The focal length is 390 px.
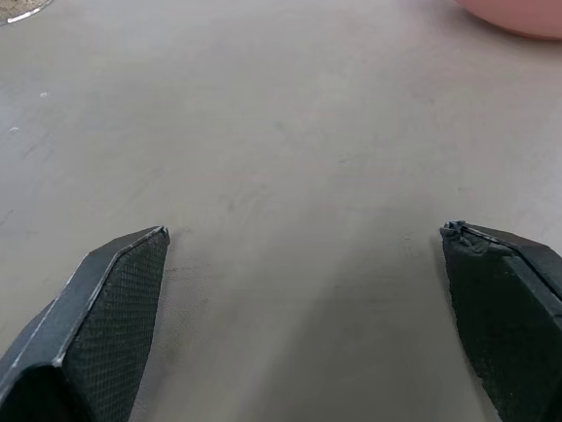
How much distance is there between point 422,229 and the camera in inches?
4.30

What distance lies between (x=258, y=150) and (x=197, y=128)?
0.085 ft

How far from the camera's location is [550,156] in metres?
0.13

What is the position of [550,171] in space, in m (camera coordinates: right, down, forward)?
(0.085, -0.013, 0.122)

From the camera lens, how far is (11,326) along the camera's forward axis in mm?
92

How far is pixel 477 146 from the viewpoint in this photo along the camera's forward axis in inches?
5.10

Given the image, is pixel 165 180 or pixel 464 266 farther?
pixel 165 180

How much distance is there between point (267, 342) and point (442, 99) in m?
0.11

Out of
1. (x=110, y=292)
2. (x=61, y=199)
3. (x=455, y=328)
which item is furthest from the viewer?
(x=61, y=199)

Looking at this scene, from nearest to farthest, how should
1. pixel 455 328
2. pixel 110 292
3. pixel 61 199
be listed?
pixel 110 292, pixel 455 328, pixel 61 199

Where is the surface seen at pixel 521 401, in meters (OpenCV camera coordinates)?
(0.042, 0.033, 0.067)

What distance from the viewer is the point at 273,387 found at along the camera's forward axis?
0.275 feet

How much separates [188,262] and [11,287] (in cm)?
4.7

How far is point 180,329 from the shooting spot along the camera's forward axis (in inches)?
3.63

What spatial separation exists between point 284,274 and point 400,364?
3.5cm

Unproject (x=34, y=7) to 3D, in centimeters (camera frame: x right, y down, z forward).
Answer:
(-13.0, -10.8, 19.6)

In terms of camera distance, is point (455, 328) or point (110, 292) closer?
point (110, 292)

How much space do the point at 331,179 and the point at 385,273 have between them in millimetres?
35

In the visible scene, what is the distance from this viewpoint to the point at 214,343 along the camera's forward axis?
3.55 inches

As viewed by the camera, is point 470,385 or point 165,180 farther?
point 165,180

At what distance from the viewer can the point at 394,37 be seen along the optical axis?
6.90 inches

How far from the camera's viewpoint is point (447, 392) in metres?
0.08

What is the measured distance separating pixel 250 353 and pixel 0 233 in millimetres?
83
